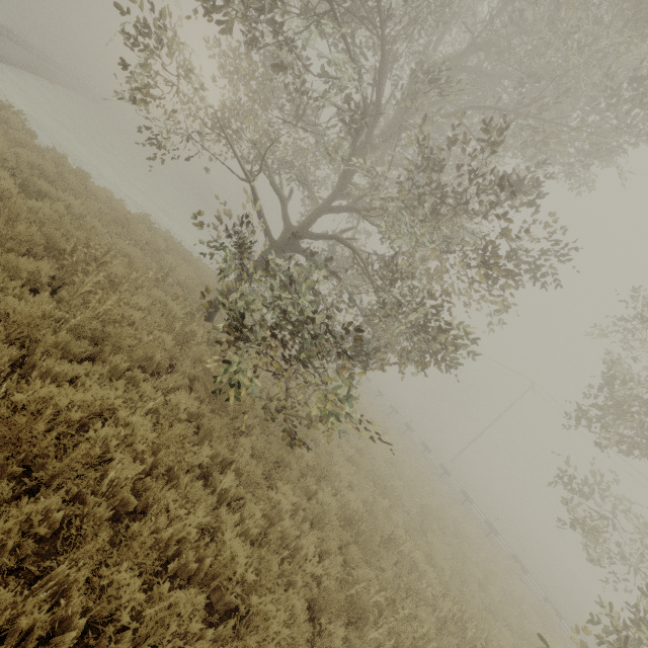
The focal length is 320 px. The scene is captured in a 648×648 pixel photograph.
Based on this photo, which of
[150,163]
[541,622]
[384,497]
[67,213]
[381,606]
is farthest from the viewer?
[150,163]

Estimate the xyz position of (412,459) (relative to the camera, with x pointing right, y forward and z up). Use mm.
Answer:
(5460, 19969, -8331)

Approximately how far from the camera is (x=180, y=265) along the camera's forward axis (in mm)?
12484

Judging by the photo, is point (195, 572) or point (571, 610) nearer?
point (195, 572)

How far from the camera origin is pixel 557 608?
1791 centimetres

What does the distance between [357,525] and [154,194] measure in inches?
1173

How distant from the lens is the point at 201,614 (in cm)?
356

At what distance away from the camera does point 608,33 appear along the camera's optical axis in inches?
284

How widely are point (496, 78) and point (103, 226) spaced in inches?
500

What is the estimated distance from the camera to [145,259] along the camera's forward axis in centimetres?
964

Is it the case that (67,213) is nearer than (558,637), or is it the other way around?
(67,213)

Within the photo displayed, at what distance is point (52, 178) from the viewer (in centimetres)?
916

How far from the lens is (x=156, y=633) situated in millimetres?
3008

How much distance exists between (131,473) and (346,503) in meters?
5.46

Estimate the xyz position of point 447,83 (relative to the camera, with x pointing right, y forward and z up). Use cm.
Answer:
(271, 714, 530)

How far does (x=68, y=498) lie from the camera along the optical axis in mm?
3268

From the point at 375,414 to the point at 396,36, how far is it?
18530mm

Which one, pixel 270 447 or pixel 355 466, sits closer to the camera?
pixel 270 447

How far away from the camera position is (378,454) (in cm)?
1327

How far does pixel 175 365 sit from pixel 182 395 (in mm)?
2152

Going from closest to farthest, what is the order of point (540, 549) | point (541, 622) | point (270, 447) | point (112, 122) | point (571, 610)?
point (270, 447) < point (541, 622) < point (571, 610) < point (540, 549) < point (112, 122)
